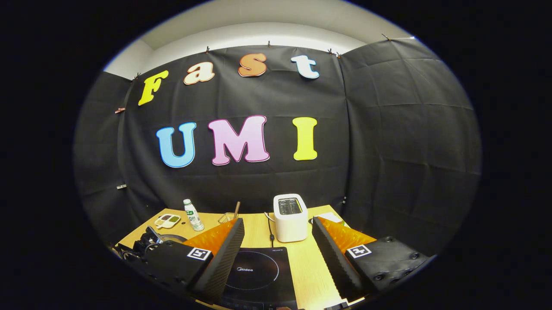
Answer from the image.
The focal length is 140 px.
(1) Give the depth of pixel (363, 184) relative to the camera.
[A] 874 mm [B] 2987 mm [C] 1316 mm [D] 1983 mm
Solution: [A]
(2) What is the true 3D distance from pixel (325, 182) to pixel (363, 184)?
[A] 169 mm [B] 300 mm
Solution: [B]
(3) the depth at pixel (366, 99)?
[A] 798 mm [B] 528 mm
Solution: [A]
